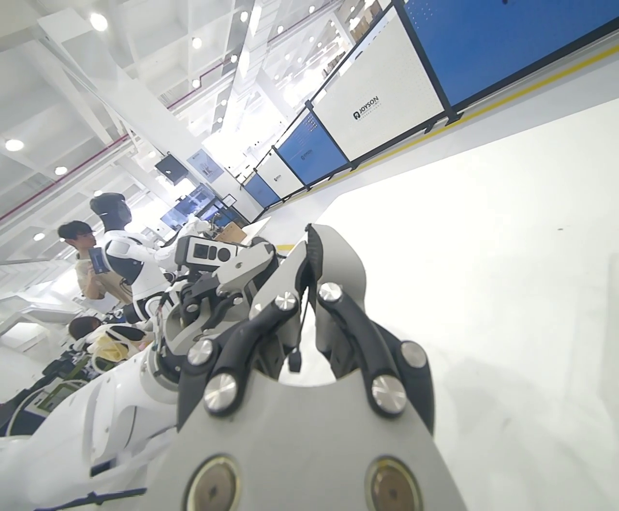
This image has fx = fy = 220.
The surface at [331, 21] is at a depth of 4.99 m.
Behind the surface at [578, 299], at a greater camera distance, sits the surface at [108, 17], by 2.48 m.
The camera is separated from the surface at [202, 157] by 3.83 m.
The surface at [517, 12] appears at a camera distance of 1.36 m.
The distance from the camera to the surface at [545, 455] is 0.13 m.
The surface at [419, 277] lies at a distance from the surface at [108, 17] of about 4.65 m.
